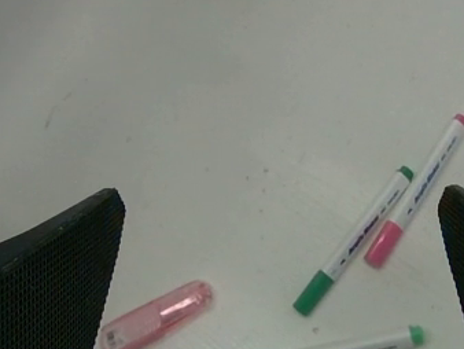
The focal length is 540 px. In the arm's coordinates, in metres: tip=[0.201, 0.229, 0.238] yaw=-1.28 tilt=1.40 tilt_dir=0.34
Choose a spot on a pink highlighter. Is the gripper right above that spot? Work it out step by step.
Pink highlighter: pixel (162, 315)
Going straight down, the gripper lands at: (394, 322)
Offset right in the image ≈ -0.157 m
Offset up in the image ≈ 0.012 m
Image right, in the arm's axes = (cos(yaw), sin(yaw)) = (cos(-1.28), sin(-1.28)) = (0.287, -0.958)
Image up, in the arm's axes = (-sin(yaw), cos(yaw)) = (0.958, 0.287)
Move = offset right * image right + offset up * image up = -0.157 * (0.287, -0.958) + 0.012 * (0.958, 0.287) = (-0.034, 0.154) m
New position = tip + move = (0.201, 0.229) + (-0.034, 0.154) = (0.167, 0.383) m
Length of the move = sqrt((-0.034)^2 + 0.154^2) = 0.158 m
Lined up (within 0.02 m)? 0.158 >= 0.02, so no
